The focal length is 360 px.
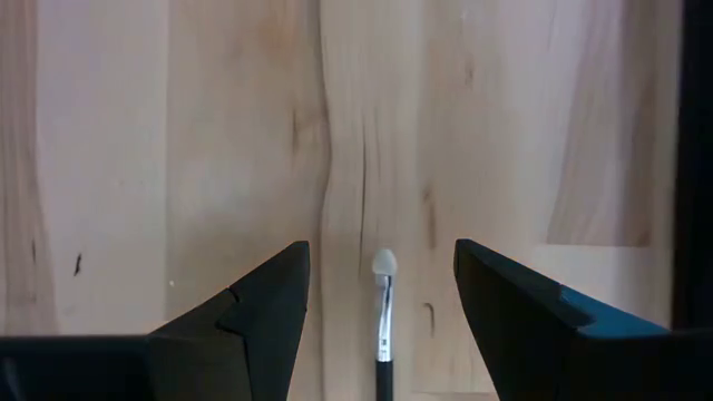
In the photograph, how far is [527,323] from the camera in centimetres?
7.2

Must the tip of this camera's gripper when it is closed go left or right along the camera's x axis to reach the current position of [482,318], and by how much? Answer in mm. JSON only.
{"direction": "right", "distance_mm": 22}

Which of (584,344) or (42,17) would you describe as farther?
(42,17)

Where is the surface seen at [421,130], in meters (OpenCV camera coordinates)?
(0.024, -0.024, 0.129)

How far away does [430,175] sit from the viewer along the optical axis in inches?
5.10

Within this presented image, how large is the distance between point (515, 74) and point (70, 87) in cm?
15.7

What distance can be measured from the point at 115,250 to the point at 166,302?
26mm

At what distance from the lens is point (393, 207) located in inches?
5.09

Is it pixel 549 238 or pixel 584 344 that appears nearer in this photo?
pixel 584 344

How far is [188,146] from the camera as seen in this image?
12.7 centimetres

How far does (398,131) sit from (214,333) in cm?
9.3

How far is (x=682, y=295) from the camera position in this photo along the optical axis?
0.13 meters

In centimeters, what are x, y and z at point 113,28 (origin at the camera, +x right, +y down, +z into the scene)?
(-8.4, -5.9, 12.6)

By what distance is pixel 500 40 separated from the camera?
13.0 centimetres

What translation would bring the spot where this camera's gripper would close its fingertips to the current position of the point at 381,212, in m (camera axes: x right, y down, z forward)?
(-0.001, -0.013, 0.020)

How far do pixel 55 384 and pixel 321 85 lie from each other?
111 millimetres

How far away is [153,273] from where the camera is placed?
12.7cm

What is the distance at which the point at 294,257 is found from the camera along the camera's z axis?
90mm

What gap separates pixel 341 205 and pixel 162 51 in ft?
0.27

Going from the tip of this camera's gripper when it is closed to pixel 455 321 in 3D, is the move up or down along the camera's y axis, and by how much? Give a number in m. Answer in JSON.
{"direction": "down", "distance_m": 0.026}

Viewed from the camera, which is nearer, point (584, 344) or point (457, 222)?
point (584, 344)

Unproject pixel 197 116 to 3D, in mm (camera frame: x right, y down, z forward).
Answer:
(-55, -29, 127)

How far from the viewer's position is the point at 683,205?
130 millimetres

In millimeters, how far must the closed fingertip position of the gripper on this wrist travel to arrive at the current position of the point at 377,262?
21

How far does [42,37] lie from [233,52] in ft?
0.22
